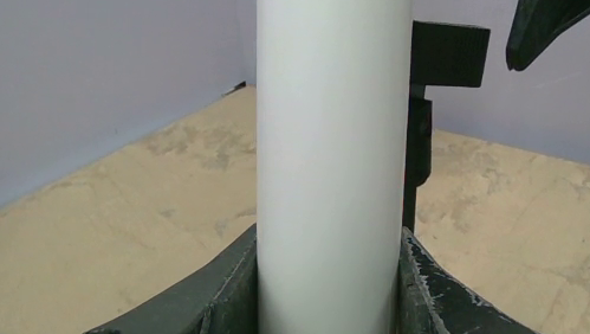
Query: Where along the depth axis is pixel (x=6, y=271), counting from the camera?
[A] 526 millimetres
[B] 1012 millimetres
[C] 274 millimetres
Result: A
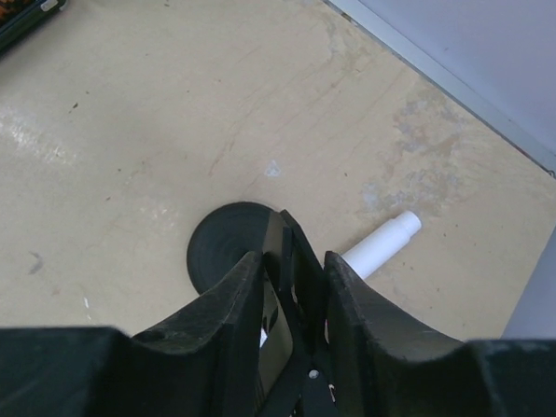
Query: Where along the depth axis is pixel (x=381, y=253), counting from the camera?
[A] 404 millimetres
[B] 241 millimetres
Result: A
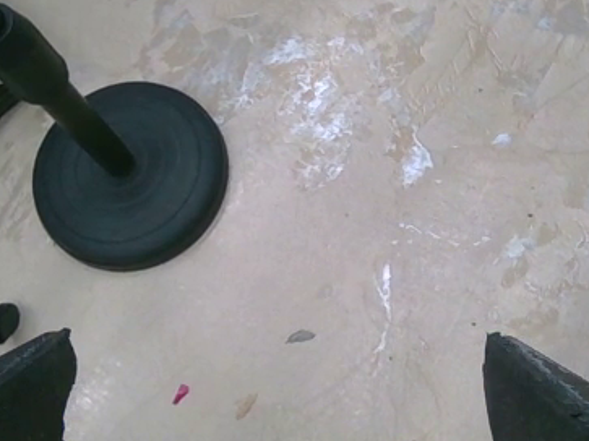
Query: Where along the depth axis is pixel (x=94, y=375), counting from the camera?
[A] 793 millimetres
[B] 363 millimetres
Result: B
